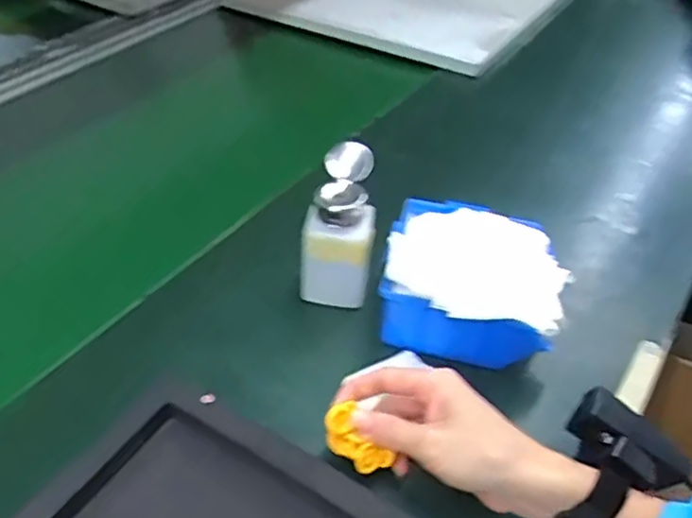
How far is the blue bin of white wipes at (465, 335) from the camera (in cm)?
53.7
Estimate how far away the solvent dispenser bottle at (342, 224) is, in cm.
53.6
